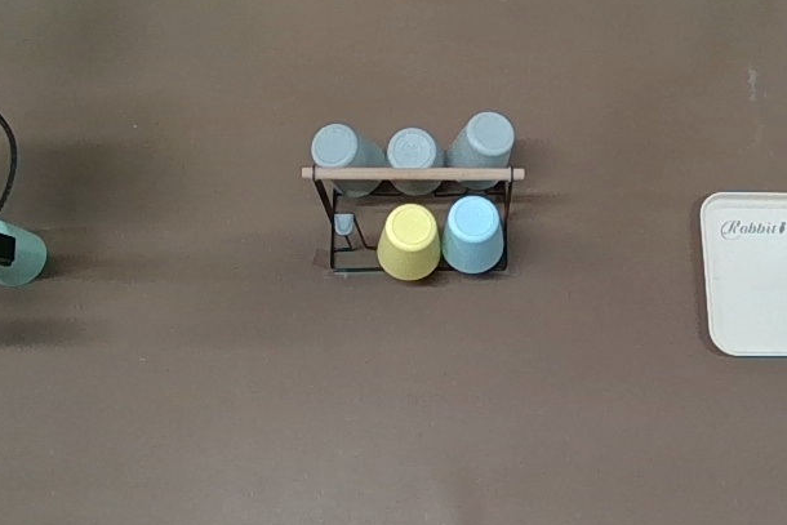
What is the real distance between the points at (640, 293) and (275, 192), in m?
0.506
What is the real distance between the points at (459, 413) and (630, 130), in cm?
45.7
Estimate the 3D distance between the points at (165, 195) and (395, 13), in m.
0.418
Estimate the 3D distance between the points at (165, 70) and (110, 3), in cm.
14.5
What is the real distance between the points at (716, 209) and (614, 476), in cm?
37.9
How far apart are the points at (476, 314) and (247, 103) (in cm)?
44.3
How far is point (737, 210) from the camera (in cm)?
112.7
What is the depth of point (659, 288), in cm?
109.8
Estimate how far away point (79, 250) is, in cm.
111.6
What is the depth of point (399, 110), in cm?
118.5
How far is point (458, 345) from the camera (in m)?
1.073
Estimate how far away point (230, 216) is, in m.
1.133
